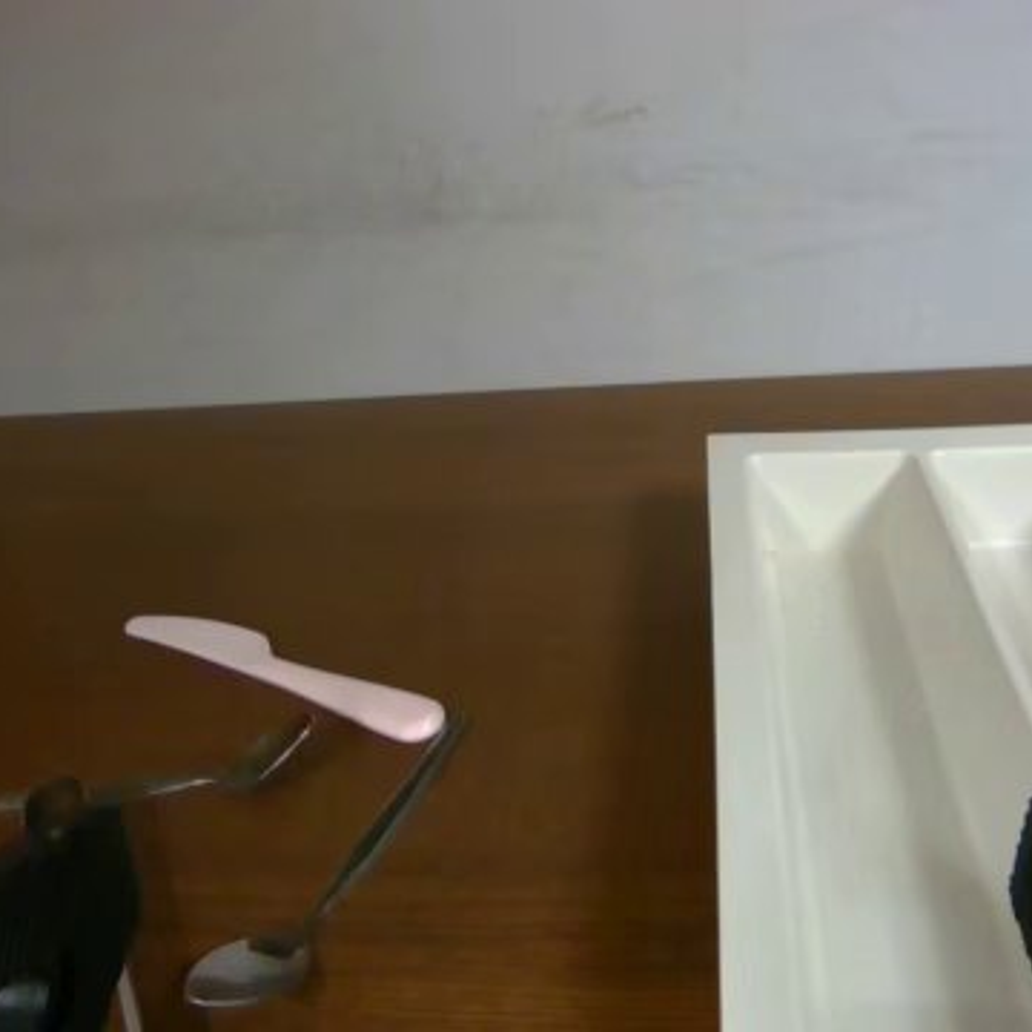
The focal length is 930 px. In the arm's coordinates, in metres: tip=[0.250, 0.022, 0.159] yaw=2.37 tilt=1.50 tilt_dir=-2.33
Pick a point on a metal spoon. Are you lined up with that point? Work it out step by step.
Metal spoon: at (250, 970)
Spot straight below the gripper: below the image
Error right in the image ≈ -0.110 m
Error up in the image ≈ 0.098 m
Image right, in the arm's axes = (cos(yaw), sin(yaw)) = (cos(2.37), sin(2.37)) = (-0.717, 0.697)
Image up, in the arm's axes = (-sin(yaw), cos(yaw)) = (-0.697, -0.717)
Move = error right * image right + error up * image up = -0.110 * (-0.717, 0.697) + 0.098 * (-0.697, -0.717) = (0.011, -0.147) m
Target = tip + move = (0.250, 0.022) + (0.011, -0.147) = (0.261, -0.125) m
Distance to move = sqrt(0.011^2 + (-0.147)^2) = 0.147 m
Lined up (within 0.02 m)? 0.147 >= 0.02, so no
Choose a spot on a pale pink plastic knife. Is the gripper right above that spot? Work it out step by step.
Pale pink plastic knife: at (391, 712)
Spot straight below the gripper: below the image
Error right in the image ≈ -0.088 m
Error up in the image ≈ 0.207 m
Image right, in the arm's axes = (cos(yaw), sin(yaw)) = (cos(2.37), sin(2.37)) = (-0.717, 0.697)
Image up, in the arm's axes = (-sin(yaw), cos(yaw)) = (-0.697, -0.717)
Move = error right * image right + error up * image up = -0.088 * (-0.717, 0.697) + 0.207 * (-0.697, -0.717) = (-0.081, -0.210) m
Target = tip + move = (0.250, 0.022) + (-0.081, -0.210) = (0.169, -0.188) m
Distance to move = sqrt((-0.081)^2 + (-0.210)^2) = 0.225 m
Lined up (within 0.02 m)? 0.225 >= 0.02, so no
